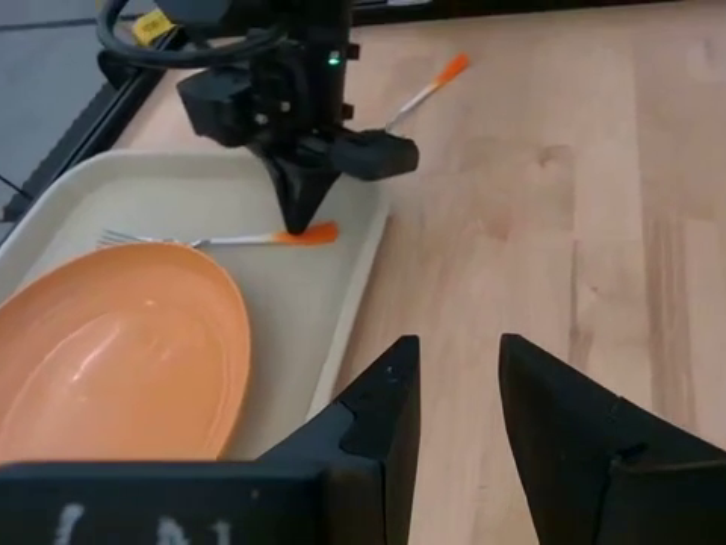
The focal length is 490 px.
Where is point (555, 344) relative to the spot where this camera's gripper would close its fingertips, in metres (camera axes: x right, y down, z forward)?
(0.101, 0.026, 0.193)

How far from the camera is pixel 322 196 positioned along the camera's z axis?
380 mm

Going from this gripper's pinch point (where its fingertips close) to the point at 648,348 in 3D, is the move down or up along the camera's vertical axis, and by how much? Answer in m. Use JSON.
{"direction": "down", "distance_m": 0.027}

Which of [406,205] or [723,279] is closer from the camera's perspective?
[723,279]

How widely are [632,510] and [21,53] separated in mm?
3708

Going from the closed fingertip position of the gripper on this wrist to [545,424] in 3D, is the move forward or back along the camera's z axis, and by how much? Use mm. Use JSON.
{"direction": "back", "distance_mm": 33}

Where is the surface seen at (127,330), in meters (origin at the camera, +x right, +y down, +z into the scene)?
(-0.183, 0.046, 0.403)

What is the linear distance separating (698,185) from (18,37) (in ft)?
12.461

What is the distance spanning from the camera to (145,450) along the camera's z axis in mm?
342

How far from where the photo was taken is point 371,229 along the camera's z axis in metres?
0.369

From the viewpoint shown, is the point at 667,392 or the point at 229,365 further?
the point at 229,365

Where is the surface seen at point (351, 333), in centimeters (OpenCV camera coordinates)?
(-0.7, 4.3, 34.9)

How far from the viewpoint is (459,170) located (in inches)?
16.03

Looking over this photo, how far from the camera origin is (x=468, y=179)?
39.9 centimetres

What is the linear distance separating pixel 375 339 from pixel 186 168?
0.276 metres

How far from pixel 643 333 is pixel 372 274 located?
0.191m

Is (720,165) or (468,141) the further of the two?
(468,141)

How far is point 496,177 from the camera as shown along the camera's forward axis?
39.1 centimetres

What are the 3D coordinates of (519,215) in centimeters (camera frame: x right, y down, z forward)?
(11.9, -4.3, 36.4)

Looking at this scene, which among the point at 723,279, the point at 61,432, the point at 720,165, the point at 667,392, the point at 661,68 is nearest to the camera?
the point at 667,392

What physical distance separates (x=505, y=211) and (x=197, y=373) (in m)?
0.258

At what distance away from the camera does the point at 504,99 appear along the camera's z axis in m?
0.440

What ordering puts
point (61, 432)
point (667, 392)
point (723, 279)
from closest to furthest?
point (667, 392)
point (723, 279)
point (61, 432)

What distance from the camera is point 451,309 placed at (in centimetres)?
33.7

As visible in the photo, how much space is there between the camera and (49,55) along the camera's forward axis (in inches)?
112.33

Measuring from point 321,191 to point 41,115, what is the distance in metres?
2.687

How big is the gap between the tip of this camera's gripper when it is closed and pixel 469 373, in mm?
210
